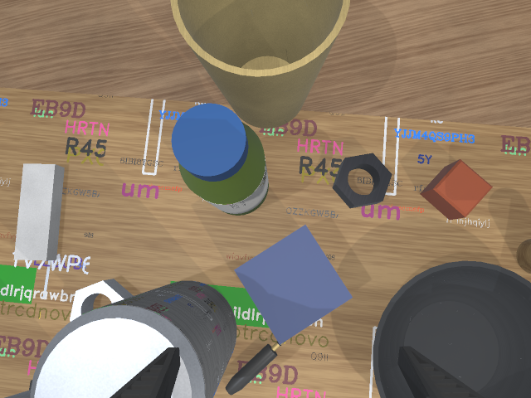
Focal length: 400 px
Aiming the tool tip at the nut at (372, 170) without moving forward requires 2.5 inches right and 1.6 inches up.
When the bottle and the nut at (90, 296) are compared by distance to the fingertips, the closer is the bottle.
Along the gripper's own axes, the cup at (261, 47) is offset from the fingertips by 0.4 inches left, 4.7 inches up and 6.6 inches forward.
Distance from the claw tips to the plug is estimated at 4.7 inches.
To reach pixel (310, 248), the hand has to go right.
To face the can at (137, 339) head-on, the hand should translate 2.2 inches left and 0.2 inches up.
